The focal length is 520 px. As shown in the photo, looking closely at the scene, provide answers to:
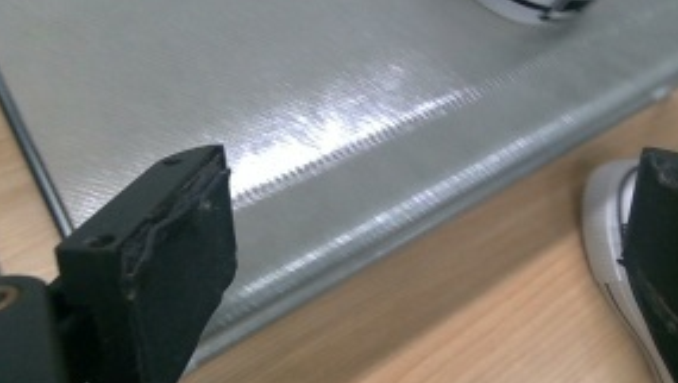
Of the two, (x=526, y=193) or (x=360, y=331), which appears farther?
(x=526, y=193)

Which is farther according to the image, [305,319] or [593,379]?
[593,379]

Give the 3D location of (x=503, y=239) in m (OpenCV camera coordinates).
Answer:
(0.119, 0.035, 0.364)

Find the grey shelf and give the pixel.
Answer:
(250, 41)

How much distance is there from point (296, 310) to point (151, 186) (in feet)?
0.808

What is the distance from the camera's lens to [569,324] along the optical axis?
354 millimetres

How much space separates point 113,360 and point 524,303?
0.325m

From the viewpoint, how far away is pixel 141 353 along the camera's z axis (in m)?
0.077

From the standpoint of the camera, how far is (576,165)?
1.303ft

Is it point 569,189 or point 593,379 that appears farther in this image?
point 569,189

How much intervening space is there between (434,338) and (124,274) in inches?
11.39

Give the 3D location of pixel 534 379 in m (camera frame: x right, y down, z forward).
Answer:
(0.132, 0.127, 0.337)

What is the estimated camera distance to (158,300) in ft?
0.262

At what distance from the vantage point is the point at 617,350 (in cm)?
35.5

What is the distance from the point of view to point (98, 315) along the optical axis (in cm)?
7.5

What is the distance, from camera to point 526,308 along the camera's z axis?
0.352m

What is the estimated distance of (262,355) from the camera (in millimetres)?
312
